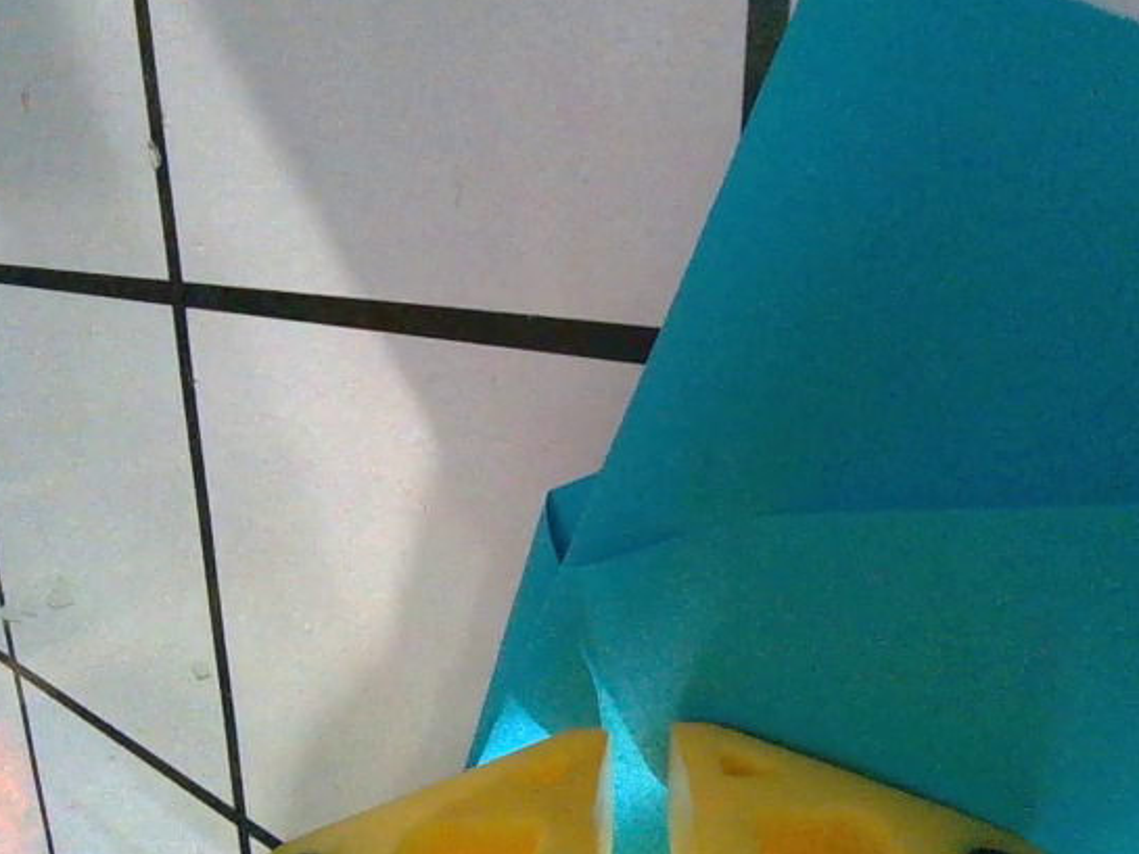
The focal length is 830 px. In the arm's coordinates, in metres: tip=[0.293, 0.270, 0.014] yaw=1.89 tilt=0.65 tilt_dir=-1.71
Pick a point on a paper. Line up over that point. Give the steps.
Paper: at (958, 477)
Going straight down, the gripper lands at: (640, 768)
Gap right in the picture ≈ 0.032 m
Gap up in the picture ≈ 0.038 m
Picture right, in the arm's axes = (cos(yaw), sin(yaw)) = (cos(1.89), sin(1.89)) = (-0.314, 0.949)
Picture up, in the arm's axes = (-sin(yaw), cos(yaw)) = (-0.949, -0.314)
Move = gap right × picture right + gap up × picture up = 0.032 × (-0.314, 0.949) + 0.038 × (-0.949, -0.314) = (-0.046, 0.018) m
New position = tip + move = (0.293, 0.270) + (-0.046, 0.018) = (0.247, 0.288) m
Distance to move = √((-0.046)² + 0.018²) = 0.049 m
Lined up before the move (within 0.02 m)? 0.049 ≥ 0.02, so no
